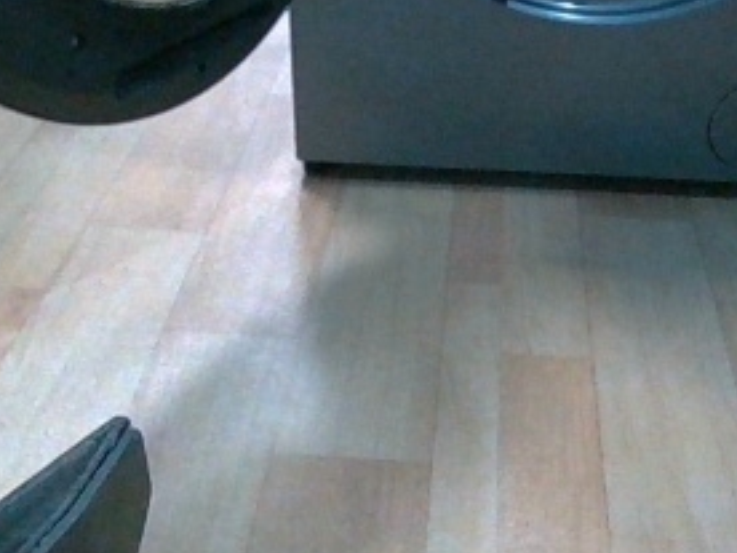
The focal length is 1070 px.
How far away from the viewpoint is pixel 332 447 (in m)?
0.872

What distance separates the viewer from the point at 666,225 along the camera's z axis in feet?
3.736

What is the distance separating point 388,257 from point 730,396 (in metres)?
0.363

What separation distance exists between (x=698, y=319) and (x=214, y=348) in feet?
1.502

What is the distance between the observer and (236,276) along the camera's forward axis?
1.058 metres

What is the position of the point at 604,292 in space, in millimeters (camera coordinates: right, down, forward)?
(234, 16, 1040)

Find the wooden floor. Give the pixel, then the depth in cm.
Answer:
(551, 551), 78.2 cm

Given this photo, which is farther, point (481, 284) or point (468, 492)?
point (481, 284)

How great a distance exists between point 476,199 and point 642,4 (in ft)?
0.945

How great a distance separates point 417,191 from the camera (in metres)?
1.185

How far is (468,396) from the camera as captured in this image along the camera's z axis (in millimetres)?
925

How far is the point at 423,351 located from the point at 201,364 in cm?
19.6

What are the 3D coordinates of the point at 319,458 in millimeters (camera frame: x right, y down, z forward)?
(-38, 145, 864)

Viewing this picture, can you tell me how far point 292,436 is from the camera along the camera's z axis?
883 mm

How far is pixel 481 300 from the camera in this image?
1030 millimetres

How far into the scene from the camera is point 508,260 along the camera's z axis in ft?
3.546
